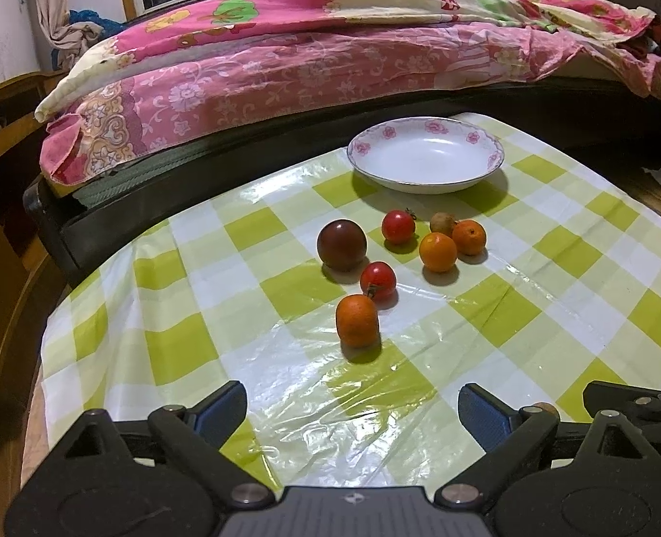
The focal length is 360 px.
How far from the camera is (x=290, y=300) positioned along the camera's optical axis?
0.295m

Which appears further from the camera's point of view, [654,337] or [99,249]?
[99,249]

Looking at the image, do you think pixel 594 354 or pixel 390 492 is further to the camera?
pixel 594 354

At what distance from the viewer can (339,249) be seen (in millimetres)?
295

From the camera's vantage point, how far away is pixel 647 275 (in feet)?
0.795

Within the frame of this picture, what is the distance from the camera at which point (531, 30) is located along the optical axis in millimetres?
534

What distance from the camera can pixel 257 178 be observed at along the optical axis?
1.513ft

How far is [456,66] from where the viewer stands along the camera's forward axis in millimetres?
484

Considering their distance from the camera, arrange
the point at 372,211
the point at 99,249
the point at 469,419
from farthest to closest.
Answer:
1. the point at 99,249
2. the point at 372,211
3. the point at 469,419

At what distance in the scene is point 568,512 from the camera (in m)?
0.041

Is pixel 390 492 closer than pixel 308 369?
Yes

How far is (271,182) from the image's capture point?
437 mm

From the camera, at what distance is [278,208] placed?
402 millimetres

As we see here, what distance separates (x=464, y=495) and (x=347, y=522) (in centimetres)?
2.3

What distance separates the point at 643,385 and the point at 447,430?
0.518ft

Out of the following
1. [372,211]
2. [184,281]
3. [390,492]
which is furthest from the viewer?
[372,211]

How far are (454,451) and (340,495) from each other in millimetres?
157

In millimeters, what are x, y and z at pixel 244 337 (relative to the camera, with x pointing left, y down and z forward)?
(67, 53, 270)

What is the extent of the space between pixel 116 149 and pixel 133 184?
0.185 feet

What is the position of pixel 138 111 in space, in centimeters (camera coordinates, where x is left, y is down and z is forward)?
(24.1, -20.1, 37.1)

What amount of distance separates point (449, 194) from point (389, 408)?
0.256m

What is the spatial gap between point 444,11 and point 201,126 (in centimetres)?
46.8

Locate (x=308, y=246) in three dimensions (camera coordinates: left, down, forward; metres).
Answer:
(0.022, -0.021, 0.346)
